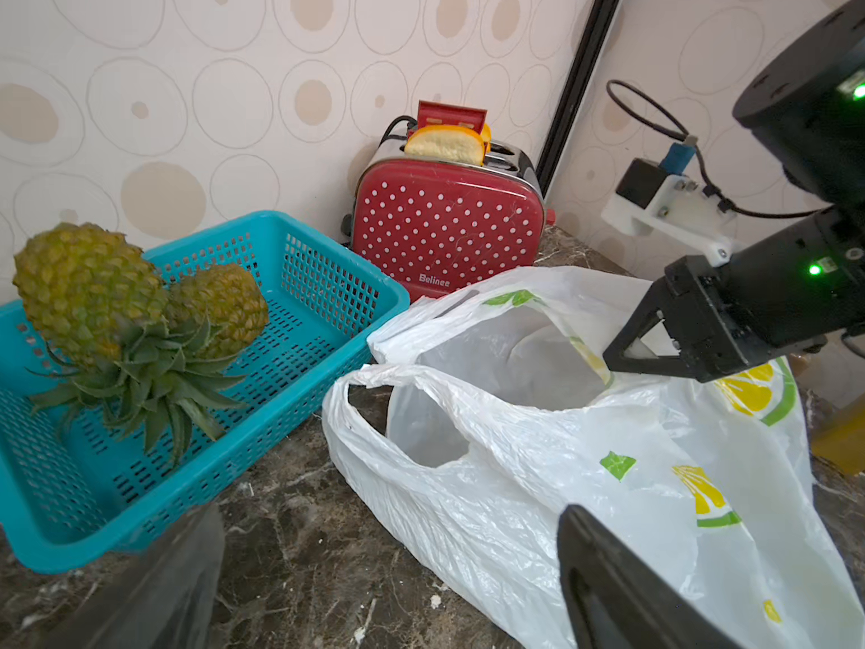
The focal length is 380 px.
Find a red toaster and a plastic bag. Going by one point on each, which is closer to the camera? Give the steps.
Red toaster: at (447, 224), depth ~ 47.8 cm
Plastic bag: at (683, 458), depth ~ 28.2 cm
Depths: 28.2 < 47.8
Closer: plastic bag
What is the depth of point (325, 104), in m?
0.565
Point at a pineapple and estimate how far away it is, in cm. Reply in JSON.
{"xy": [219, 296], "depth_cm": 40.1}
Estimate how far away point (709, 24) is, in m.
0.580
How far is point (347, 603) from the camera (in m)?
0.298
